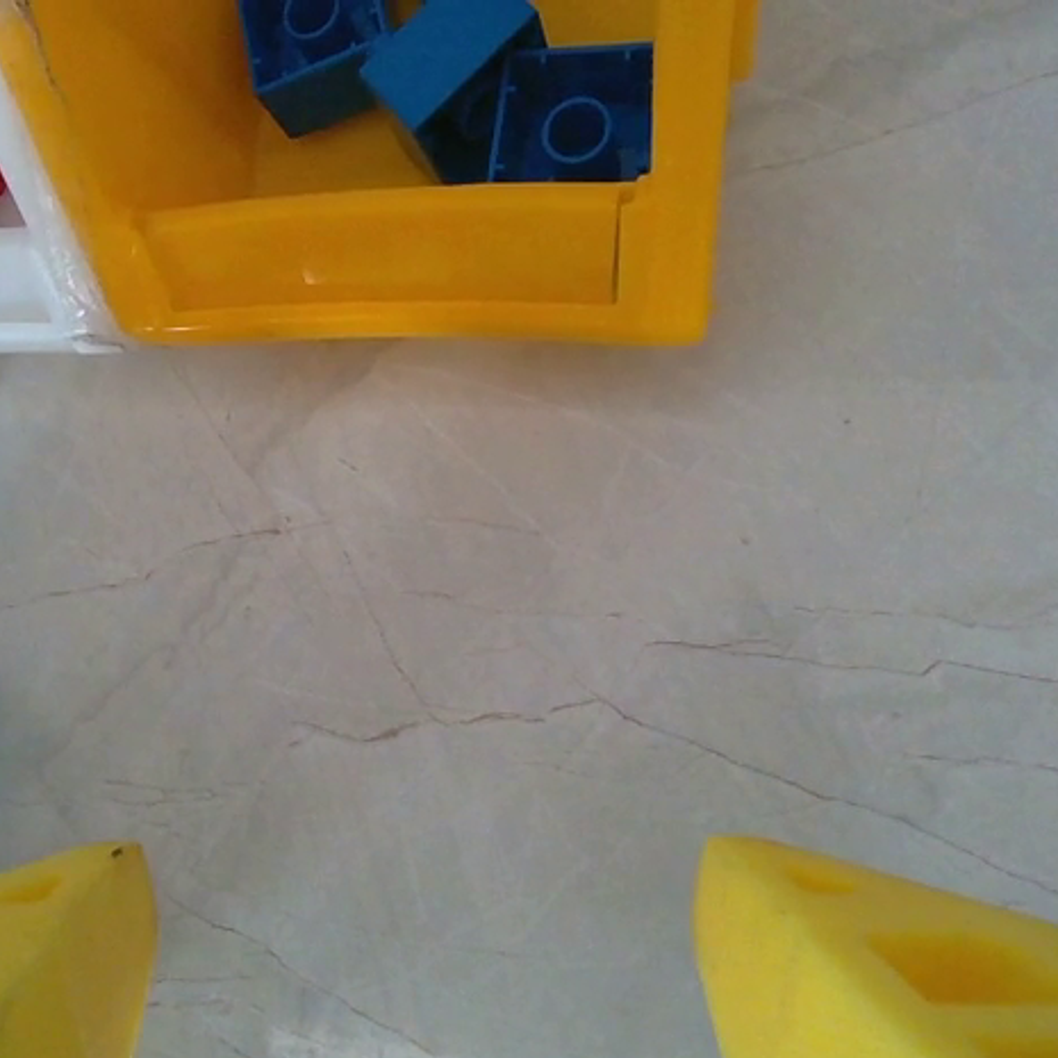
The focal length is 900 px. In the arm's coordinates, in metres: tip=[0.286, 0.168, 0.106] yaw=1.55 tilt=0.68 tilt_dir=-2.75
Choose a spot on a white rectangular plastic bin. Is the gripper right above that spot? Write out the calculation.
White rectangular plastic bin: at (10, 285)
Spot straight below the gripper: (565, 789)
Error right in the picture ≈ -0.109 m
Error up in the picture ≈ 0.108 m
Picture right, in the arm's axes = (cos(yaw), sin(yaw)) = (cos(1.55), sin(1.55)) = (0.021, 1.000)
Picture up, in the arm's axes = (-sin(yaw), cos(yaw)) = (-1.000, 0.021)
Move = error right · picture right + error up · picture up = -0.109 · (0.021, 1.000) + 0.108 · (-1.000, 0.021) = (-0.110, -0.107) m
New position = tip + move = (0.286, 0.168) + (-0.110, -0.107) = (0.176, 0.061) m
Length of the move = √((-0.110)² + (-0.107)²) = 0.153 m
Lined up (within 0.02 m)? 0.153 ≥ 0.02, so no
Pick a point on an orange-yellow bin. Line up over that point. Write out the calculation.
Orange-yellow bin: at (226, 228)
Spot straight below the gripper: (565, 789)
Error right in the picture ≈ -0.051 m
Error up in the picture ≈ 0.107 m
Picture right, in the arm's axes = (cos(yaw), sin(yaw)) = (cos(1.55), sin(1.55)) = (0.021, 1.000)
Picture up, in the arm's axes = (-sin(yaw), cos(yaw)) = (-1.000, 0.021)
Move = error right · picture right + error up · picture up = -0.051 · (0.021, 1.000) + 0.107 · (-1.000, 0.021) = (-0.108, -0.049) m
New position = tip + move = (0.286, 0.168) + (-0.108, -0.049) = (0.178, 0.119) m
Length of the move = √((-0.108)² + (-0.049)²) = 0.119 m
Lined up before the move (within 0.02 m)? 0.119 ≥ 0.02, so no
